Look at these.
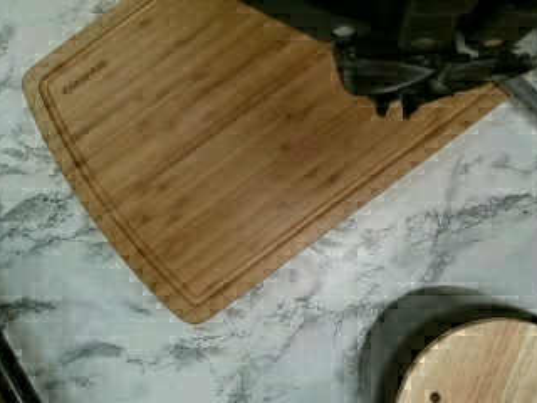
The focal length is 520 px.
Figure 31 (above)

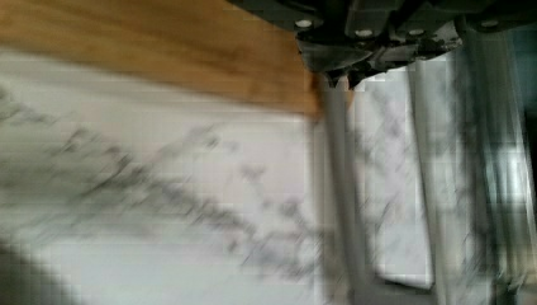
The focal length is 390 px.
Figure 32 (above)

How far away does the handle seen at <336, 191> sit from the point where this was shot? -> About 24.9 cm from the camera.
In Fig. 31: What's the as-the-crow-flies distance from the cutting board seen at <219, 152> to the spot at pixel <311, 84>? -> I get 10.7 cm.
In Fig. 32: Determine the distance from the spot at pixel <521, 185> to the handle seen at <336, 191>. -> My estimate is 19.6 cm.
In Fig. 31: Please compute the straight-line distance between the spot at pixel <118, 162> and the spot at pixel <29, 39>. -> Approximately 15.8 cm.
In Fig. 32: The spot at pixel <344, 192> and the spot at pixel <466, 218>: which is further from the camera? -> The spot at pixel <466, 218>, by depth.
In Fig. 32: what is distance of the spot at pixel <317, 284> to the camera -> That's 27.0 cm.
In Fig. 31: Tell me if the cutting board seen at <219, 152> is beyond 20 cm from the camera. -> Yes
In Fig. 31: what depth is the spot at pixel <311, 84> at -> 48.3 cm.
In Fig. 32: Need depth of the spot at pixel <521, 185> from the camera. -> The camera is 33.9 cm from the spot at pixel <521, 185>.
